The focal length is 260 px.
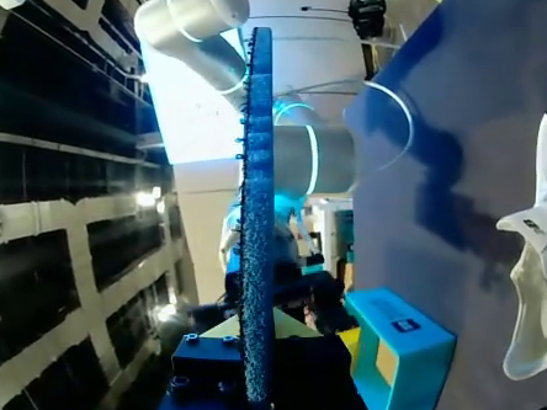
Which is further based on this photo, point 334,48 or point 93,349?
point 93,349

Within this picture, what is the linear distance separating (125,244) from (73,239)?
1307mm

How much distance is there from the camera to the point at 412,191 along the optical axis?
57.3 cm

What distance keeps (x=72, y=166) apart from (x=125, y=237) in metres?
1.781

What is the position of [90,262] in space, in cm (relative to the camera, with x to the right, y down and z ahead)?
(-304.7, 95.8, 349.9)

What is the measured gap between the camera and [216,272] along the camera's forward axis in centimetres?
255.6

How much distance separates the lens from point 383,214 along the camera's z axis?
745 mm

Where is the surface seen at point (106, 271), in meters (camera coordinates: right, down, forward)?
(-2.962, 1.177, 3.846)

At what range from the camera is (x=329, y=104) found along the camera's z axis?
2.139 metres

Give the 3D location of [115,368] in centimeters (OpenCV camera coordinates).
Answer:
(-285.1, 298.2, 339.2)

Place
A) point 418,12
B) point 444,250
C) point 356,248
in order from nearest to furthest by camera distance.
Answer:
1. point 444,250
2. point 356,248
3. point 418,12

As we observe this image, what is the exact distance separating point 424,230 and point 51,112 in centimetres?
462.0

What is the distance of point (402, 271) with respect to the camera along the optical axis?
0.628 m

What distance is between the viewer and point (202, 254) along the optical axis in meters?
2.497

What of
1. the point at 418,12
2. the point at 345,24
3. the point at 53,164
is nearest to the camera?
the point at 418,12

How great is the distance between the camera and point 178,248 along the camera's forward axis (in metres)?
5.958

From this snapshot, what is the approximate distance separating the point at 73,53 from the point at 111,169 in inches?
95.00

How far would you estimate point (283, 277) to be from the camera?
0.216 meters

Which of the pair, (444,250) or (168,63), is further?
(168,63)

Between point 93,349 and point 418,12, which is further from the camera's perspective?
point 93,349

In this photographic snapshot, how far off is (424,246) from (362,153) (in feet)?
1.478

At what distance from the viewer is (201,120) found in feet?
5.563

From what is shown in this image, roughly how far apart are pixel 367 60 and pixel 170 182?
5018 mm
